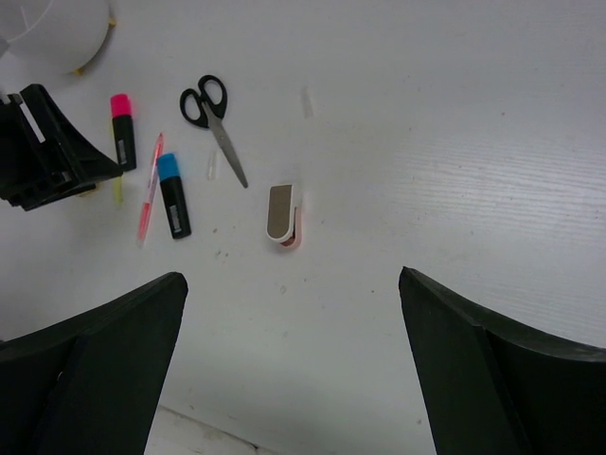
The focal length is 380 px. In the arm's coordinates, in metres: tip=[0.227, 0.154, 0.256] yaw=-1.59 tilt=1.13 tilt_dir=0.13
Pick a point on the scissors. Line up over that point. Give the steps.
Scissors: pixel (211, 113)
Going straight down, the gripper lands at: (375, 300)
Offset right in the picture ≈ -0.182 m
Offset up in the picture ≈ 0.230 m
Picture right, in the arm's axes = (cos(yaw), sin(yaw)) = (cos(-1.59), sin(-1.59)) = (-0.019, -1.000)
Picture up, in the arm's axes = (-sin(yaw), cos(yaw)) = (1.000, -0.019)
Move = offset right × picture right + offset up × picture up = -0.182 × (-0.019, -1.000) + 0.230 × (1.000, -0.019) = (0.233, 0.178) m
Target = tip + move = (0.227, 0.154) + (0.233, 0.178) = (0.460, 0.332) m
Distance to move = √(0.233² + 0.178²) = 0.293 m
Lined up before the move (within 0.02 m)? 0.293 ≥ 0.02, so no
